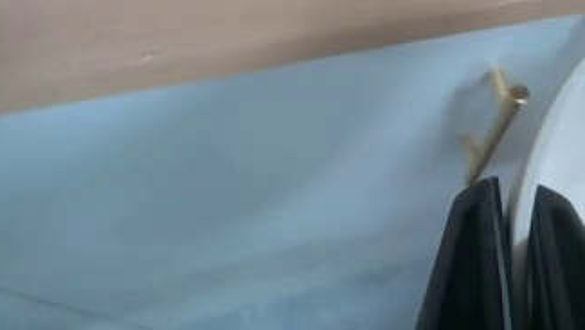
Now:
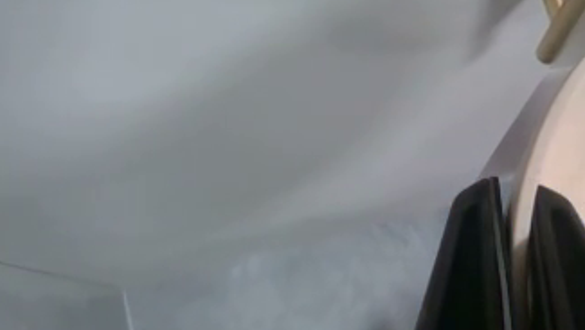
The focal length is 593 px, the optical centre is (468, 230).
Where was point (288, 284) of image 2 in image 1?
[291, 321]
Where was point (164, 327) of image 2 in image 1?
out of view
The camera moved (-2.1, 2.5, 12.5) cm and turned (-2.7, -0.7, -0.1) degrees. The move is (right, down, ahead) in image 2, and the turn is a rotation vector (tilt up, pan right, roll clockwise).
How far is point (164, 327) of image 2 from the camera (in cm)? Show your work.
Match in image 1: out of view, so can't triangulate
Depth ≈ 74.2 cm
